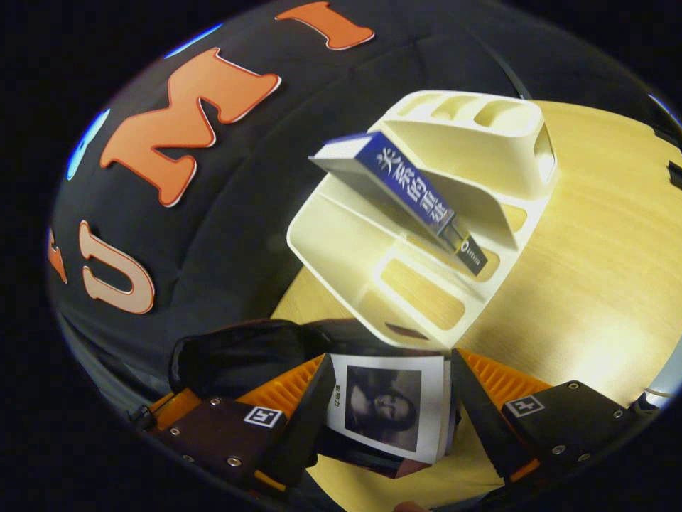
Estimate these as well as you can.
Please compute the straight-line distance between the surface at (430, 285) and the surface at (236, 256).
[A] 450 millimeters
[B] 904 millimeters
A

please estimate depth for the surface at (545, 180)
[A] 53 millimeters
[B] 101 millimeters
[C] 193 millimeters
C

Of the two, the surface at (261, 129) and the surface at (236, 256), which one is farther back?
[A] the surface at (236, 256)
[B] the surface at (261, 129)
A

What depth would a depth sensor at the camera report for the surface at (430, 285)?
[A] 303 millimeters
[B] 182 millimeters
A

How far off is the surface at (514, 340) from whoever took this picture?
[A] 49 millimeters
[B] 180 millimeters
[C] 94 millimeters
B

